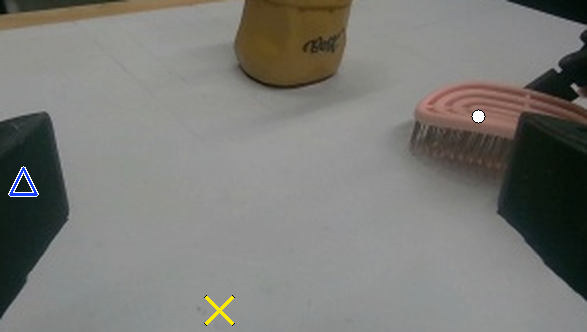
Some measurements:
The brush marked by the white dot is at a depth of 25.4 centimetres.
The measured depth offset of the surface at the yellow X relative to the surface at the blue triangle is 9.6 centimetres.
